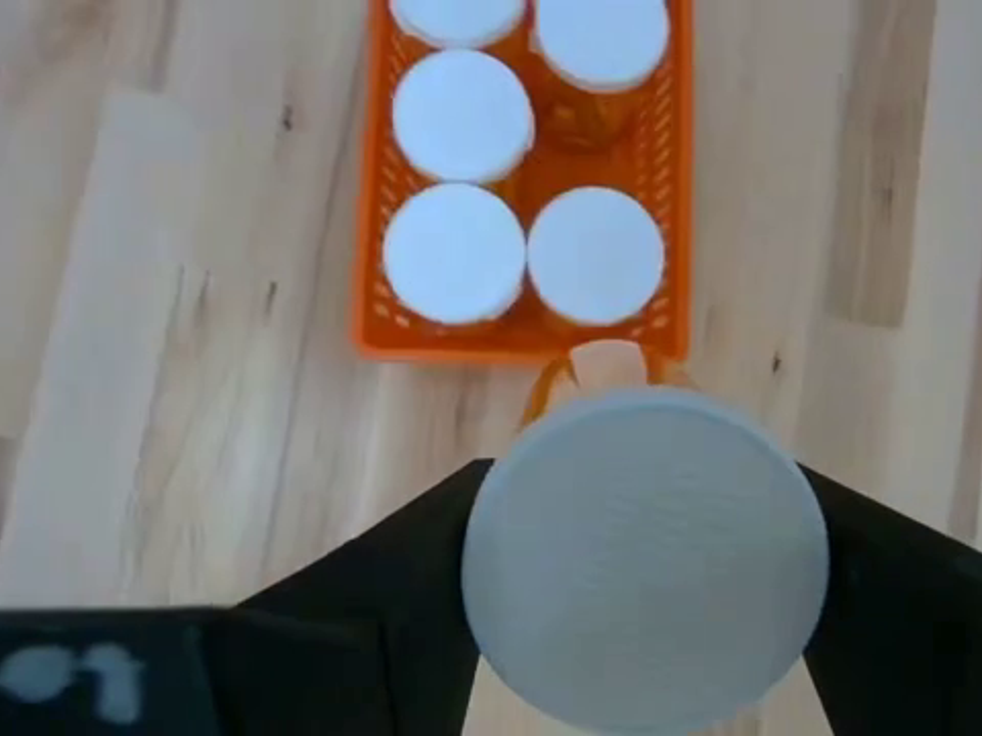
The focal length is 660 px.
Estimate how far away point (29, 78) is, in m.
0.270
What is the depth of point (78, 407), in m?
0.260
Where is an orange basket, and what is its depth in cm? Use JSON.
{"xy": [643, 164], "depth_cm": 26.5}
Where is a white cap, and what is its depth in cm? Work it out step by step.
Position in the image: (453, 244)
Edge pixels: (383, 254), (522, 254)
Span in pixels = 522 - 383 = 139 px
Actual span ~ 4.4 cm
Depth = focal length * actual span / span in pixels = 660 * 4.4 / 139 = 20.9 cm
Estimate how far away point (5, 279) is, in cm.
26.2
